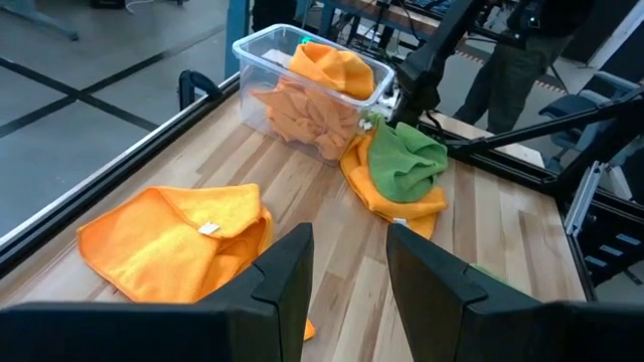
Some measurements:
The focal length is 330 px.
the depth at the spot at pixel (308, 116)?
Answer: 56.4 cm.
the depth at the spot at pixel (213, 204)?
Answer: 45.8 cm.
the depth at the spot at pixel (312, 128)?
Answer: 58.0 cm.
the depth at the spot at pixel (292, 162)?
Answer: 59.0 cm.
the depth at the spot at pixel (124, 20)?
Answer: 273.0 cm.
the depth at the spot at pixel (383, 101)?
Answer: 79.2 cm.
